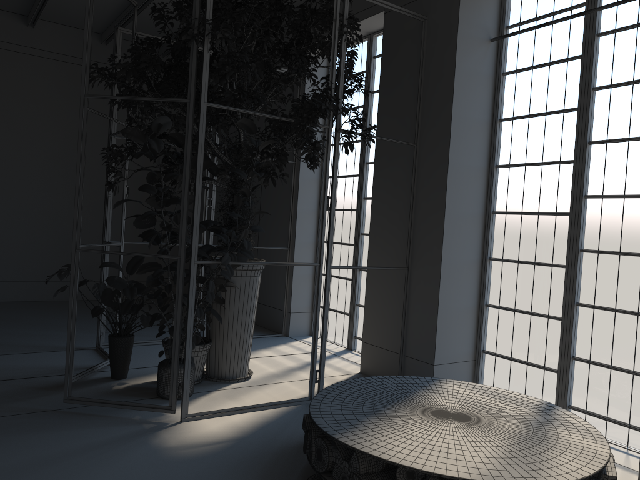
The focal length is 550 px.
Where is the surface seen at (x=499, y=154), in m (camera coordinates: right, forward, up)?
(1.62, 5.02, 0.78)

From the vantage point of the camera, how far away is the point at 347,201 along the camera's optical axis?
6.85 metres

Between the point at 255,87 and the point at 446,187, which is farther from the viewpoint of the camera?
the point at 255,87

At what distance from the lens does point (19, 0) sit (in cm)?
776

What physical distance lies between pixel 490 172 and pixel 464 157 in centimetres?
35

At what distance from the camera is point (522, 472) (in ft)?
8.46

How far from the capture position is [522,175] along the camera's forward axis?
4803mm

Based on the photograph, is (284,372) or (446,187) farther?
(284,372)

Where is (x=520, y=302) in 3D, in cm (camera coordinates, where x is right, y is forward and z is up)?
(173, 477, -54)

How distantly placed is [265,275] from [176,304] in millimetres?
3825

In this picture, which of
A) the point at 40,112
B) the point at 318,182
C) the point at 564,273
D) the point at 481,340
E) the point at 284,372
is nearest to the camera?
the point at 564,273

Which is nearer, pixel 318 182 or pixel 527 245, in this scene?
pixel 527 245

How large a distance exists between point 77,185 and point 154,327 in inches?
144

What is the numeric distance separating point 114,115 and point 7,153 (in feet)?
11.5

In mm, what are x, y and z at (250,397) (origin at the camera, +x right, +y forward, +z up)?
(-569, 4566, -1300)

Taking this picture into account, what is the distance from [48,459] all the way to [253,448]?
1195 mm

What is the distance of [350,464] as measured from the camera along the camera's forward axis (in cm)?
278

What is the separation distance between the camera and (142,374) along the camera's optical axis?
5.05m

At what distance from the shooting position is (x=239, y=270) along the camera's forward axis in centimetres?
489

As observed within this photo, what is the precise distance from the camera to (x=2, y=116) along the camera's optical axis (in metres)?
8.24

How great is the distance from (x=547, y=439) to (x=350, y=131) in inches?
107

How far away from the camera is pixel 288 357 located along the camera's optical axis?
237 inches

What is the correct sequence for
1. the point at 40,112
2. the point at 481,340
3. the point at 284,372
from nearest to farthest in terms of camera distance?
the point at 481,340 → the point at 284,372 → the point at 40,112
